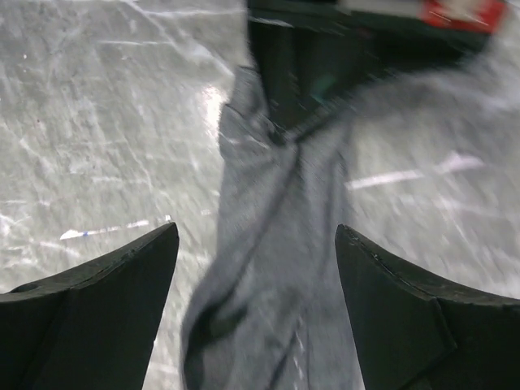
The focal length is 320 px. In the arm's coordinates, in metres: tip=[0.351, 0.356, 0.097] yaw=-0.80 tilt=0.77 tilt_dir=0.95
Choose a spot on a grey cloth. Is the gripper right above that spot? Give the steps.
Grey cloth: pixel (266, 325)
Spot straight below the gripper: (278, 207)
Offset right in the picture ~ -0.007 m
Offset up in the picture ~ -0.083 m
Picture right, in the arm's axes = (cos(yaw), sin(yaw)) = (cos(-0.80), sin(-0.80)) = (0.697, -0.717)
Picture up, in the arm's axes = (-sin(yaw), cos(yaw)) = (0.717, 0.697)
Move = offset right * picture right + offset up * picture up = -0.007 * (0.697, -0.717) + (-0.083) * (0.717, 0.697) = (-0.064, -0.053) m
New position = tip + move = (0.351, 0.356) + (-0.064, -0.053) = (0.287, 0.303) m
Length of the move = sqrt((-0.064)**2 + (-0.053)**2) = 0.083 m
Lined up (within 0.02 m)? 0.083 >= 0.02, so no
